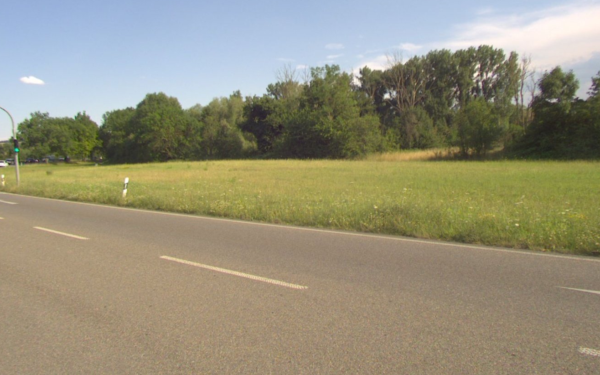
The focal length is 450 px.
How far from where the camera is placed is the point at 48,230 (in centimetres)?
1087

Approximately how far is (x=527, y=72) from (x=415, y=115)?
773 inches

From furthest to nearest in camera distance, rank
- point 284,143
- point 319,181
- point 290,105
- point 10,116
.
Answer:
point 290,105 > point 284,143 > point 10,116 > point 319,181

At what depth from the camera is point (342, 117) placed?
6329 centimetres

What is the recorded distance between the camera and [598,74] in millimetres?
36664

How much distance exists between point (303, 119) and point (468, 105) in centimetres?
2641

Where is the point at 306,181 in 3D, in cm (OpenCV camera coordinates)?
(31, -29, 2144)

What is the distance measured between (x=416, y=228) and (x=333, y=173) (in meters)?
15.8

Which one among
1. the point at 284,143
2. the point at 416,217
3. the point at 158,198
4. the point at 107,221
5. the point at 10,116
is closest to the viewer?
the point at 416,217

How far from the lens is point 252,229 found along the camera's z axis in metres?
10.5

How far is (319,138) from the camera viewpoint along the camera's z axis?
200 ft

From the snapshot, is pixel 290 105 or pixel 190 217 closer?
pixel 190 217

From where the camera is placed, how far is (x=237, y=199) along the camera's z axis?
49.2ft

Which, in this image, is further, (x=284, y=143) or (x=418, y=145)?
(x=418, y=145)

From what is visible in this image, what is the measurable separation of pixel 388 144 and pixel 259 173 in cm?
4033

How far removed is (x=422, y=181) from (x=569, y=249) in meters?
11.9

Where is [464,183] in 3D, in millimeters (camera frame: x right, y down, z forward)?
(6446, -168, 17821)

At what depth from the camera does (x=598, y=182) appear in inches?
642

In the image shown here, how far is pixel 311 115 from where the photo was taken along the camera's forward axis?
62602mm

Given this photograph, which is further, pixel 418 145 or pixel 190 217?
pixel 418 145

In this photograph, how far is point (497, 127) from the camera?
140ft

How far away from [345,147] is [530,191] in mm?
47627

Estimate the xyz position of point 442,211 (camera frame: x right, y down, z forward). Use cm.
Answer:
(323, 51, 1034)
